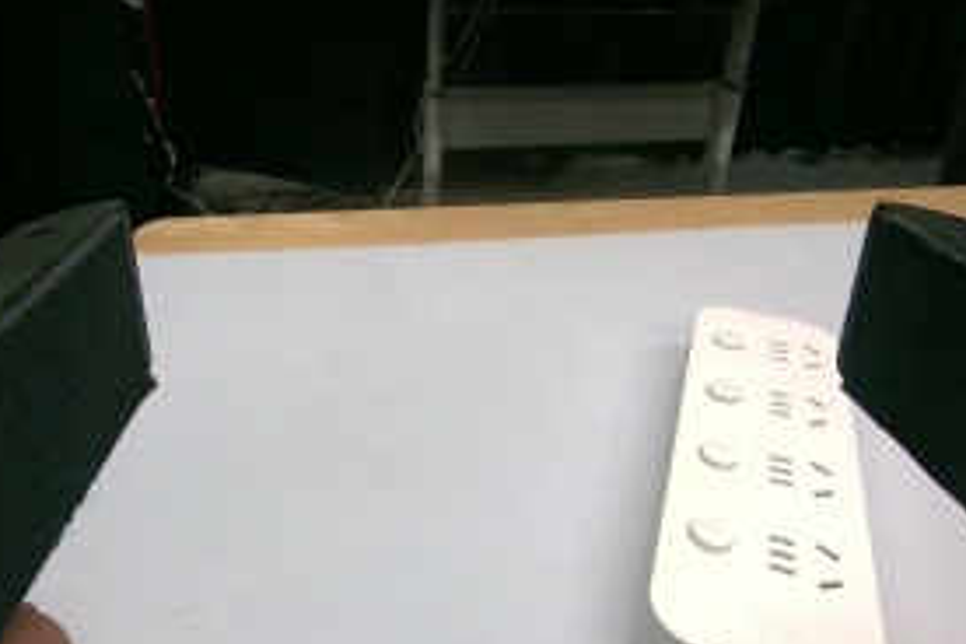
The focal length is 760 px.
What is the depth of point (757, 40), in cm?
259.2
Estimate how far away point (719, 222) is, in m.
0.600
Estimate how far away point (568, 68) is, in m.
2.465
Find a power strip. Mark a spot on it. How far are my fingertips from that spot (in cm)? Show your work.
Where the fingertips would meet: at (505, 280), depth ≈ 11.2 cm
Power strip: at (761, 498), depth ≈ 27.4 cm
Forward = object depth - fingertip depth = 27.4 - 11.2 = 16.2 cm
Right of the fingertips ≈ 10.7 cm
Down from the fingertips ≈ 8.2 cm
Distance = √(forward² + right² + down²) = √(16.2² + 10.7² + 8.2²) = 21.1 cm
